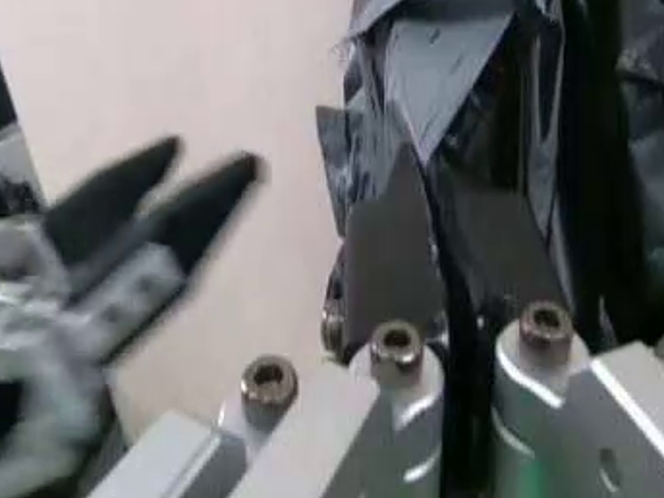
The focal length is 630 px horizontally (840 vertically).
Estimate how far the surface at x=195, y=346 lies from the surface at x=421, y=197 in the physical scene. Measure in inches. Approximately 22.5 inches.
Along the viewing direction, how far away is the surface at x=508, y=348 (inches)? Around 3.4 inches.
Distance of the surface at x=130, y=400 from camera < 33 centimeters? No.
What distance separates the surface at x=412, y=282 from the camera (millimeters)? Estimated at 100 millimeters.
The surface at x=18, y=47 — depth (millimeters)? Approximately 648 millimeters.
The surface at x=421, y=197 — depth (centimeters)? Roughly 11.8 centimeters from the viewpoint.
